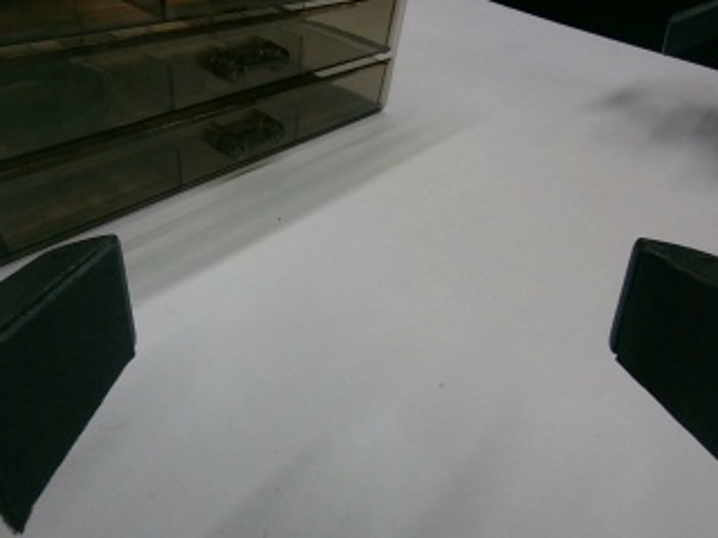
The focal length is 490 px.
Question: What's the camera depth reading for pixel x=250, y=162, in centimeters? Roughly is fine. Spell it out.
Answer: Twenty-four centimetres

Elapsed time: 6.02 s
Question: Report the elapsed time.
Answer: The elapsed time is 6.02 s.

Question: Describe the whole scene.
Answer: A mostly empty, pale surface is seen from between two dark gripper fingers at the left and right edges. A see-through set of drawers with small handles stands at the upper left, casting a soft shadow. The background at the upper right is dark.

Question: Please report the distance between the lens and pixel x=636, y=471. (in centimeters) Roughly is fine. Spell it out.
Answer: Fifteen centimetres

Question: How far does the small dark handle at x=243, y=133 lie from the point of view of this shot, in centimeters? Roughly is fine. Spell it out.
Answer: Twenty-two centimetres

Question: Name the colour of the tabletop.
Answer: White or light grey

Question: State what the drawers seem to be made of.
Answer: Tinted, see-through plastic

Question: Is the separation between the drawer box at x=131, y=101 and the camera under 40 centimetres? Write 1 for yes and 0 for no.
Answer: 1

